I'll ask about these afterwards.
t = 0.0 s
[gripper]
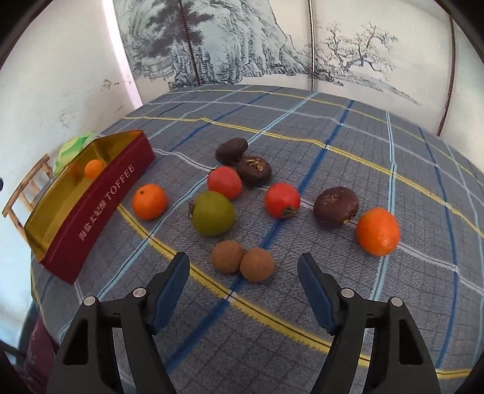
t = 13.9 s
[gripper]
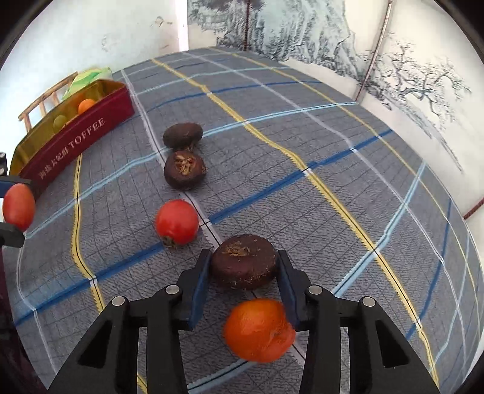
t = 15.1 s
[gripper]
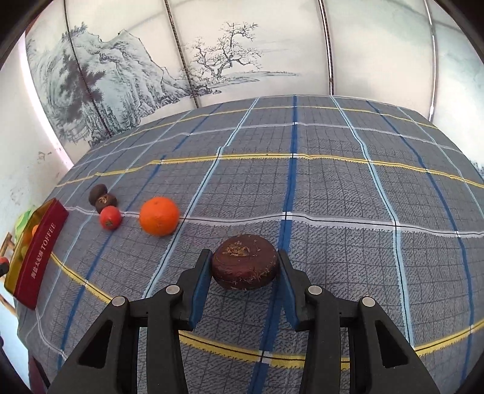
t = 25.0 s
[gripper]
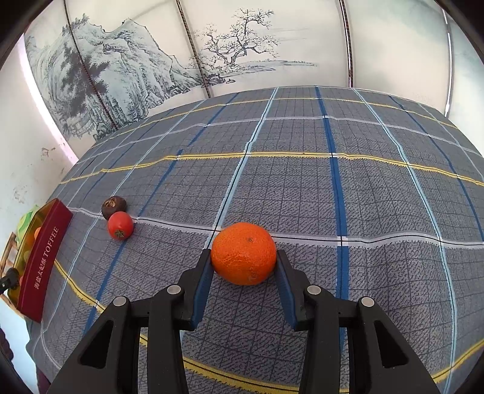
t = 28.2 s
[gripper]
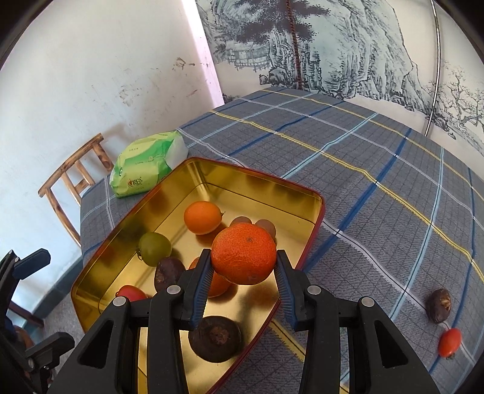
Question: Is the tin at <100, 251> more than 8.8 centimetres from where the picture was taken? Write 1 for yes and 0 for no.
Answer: 1

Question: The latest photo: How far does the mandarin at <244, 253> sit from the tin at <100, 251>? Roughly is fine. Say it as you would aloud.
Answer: Seventeen centimetres

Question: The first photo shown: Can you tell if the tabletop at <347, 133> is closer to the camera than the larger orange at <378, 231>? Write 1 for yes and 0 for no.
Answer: 0

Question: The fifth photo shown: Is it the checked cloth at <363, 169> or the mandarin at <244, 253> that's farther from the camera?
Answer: The checked cloth

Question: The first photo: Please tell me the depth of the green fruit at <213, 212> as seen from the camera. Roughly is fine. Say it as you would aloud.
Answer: Fourteen centimetres

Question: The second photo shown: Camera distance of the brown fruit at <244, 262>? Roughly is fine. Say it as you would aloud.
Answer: Ten centimetres

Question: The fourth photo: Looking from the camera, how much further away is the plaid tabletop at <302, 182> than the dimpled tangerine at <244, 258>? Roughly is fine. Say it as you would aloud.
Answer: Seven centimetres

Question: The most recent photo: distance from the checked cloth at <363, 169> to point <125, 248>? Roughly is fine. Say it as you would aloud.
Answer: Thirty-four centimetres

